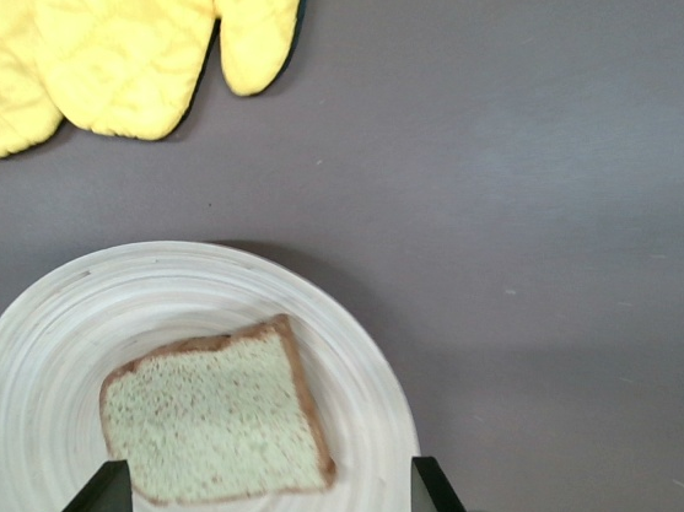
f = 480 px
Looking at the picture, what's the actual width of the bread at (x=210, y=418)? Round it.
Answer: 14 cm
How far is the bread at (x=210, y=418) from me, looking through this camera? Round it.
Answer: 30 cm
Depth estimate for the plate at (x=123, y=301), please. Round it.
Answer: 29 cm
